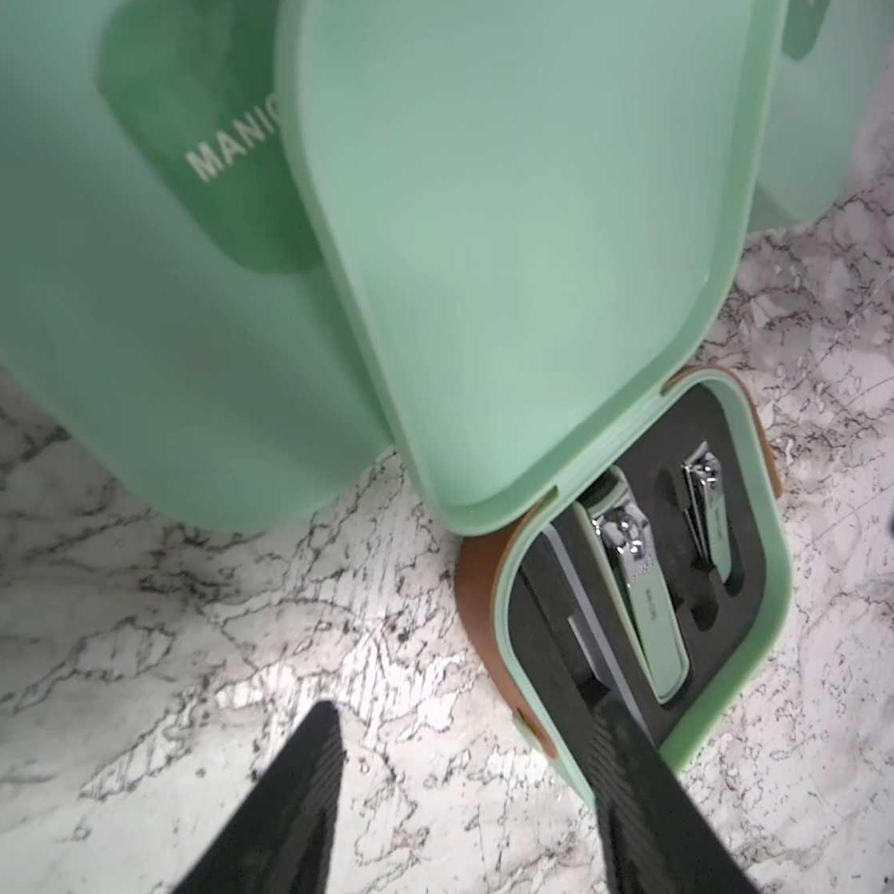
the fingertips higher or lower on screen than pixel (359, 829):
higher
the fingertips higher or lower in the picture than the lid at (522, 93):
lower
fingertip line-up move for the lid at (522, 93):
right 1.0 cm, then up 9.3 cm
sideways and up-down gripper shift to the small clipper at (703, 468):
right 7.6 cm, then up 0.3 cm
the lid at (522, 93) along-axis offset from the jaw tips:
2.7 cm
